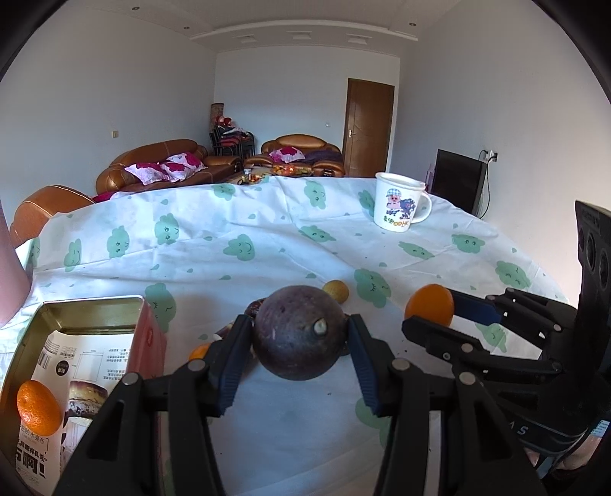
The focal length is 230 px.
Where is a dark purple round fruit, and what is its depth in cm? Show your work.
Pixel: (300, 324)
Edges: (257, 313), (340, 351)
Apparent span = sqrt((340 - 257)^2 + (351 - 313)^2) = 91 px
Real span: about 4.3 cm
Depth = focal length * real span / apparent span = 230 * 4.3 / 91 = 10.9 cm
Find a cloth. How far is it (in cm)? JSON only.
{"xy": [285, 438], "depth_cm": 12.0}
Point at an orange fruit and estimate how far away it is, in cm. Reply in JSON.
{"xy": [431, 303], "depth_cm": 13.5}
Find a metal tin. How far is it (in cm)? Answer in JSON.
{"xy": [126, 314], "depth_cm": 16.4}
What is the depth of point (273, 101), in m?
3.594
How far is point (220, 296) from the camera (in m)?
0.237
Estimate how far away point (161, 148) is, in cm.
243.2
